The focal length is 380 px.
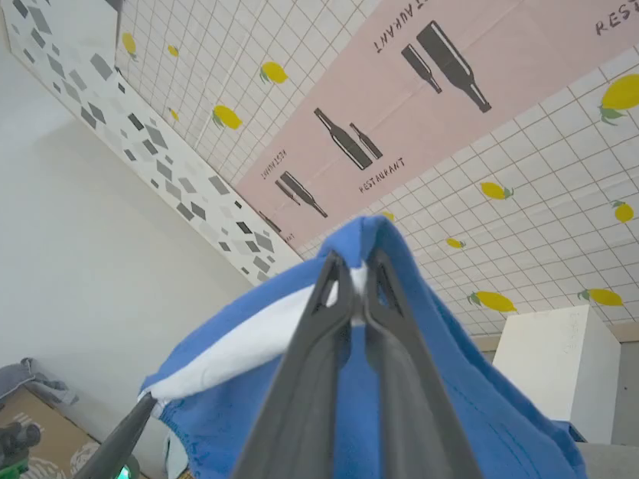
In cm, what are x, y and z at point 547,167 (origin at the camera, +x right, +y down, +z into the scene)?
(41.5, -13.1, 65.2)

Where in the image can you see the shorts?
[468, 409]

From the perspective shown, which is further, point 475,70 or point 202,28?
point 202,28

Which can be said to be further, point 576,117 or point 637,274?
point 637,274

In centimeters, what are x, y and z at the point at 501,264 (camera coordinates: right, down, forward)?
(42.7, 5.8, 85.7)

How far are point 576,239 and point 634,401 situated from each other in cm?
37.4

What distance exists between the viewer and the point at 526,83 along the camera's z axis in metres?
0.585

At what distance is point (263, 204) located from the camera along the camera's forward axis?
123.8 cm

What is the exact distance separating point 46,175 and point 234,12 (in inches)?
41.21

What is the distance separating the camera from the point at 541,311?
0.884m

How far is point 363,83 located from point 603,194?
0.494 meters

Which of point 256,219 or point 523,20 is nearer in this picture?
point 523,20

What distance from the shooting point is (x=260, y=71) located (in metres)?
0.884

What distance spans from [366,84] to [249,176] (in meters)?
0.538

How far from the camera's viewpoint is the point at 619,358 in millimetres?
808

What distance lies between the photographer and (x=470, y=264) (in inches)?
35.78

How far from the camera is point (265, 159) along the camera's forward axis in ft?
3.546

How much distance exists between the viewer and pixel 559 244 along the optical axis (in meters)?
0.739
